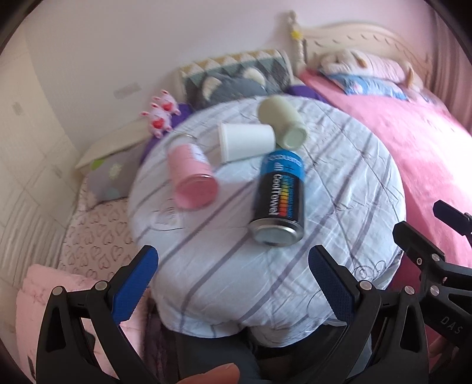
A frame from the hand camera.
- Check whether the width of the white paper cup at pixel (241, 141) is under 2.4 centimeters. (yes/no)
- no
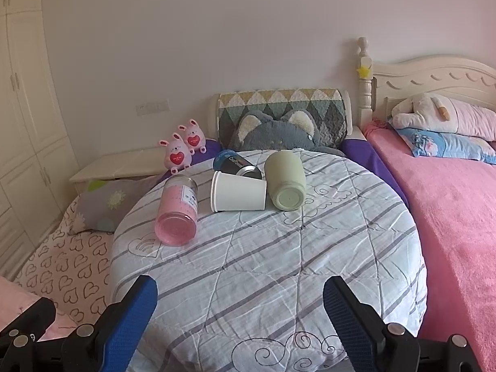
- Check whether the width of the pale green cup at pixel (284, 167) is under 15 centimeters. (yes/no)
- yes
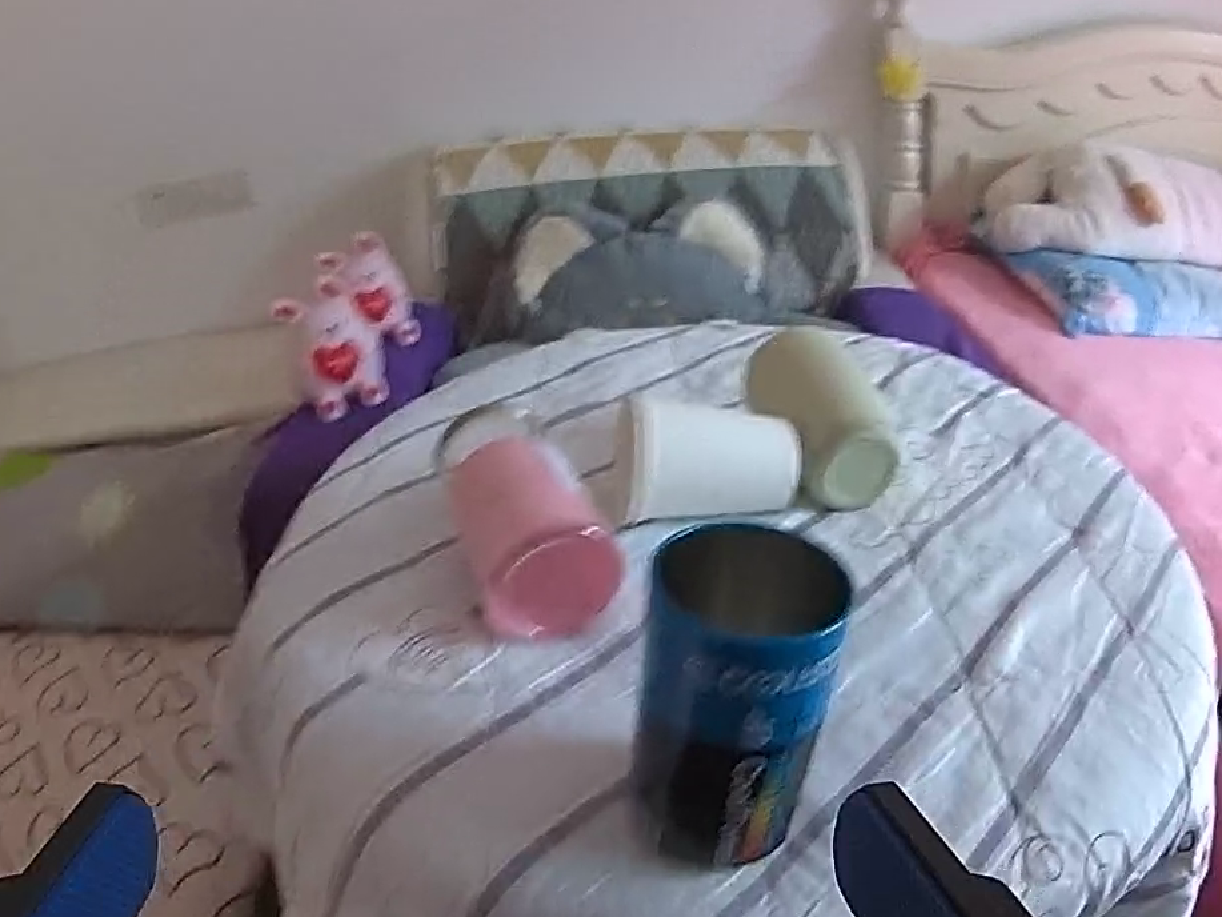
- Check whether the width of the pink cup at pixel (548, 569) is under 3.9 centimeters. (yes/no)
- no
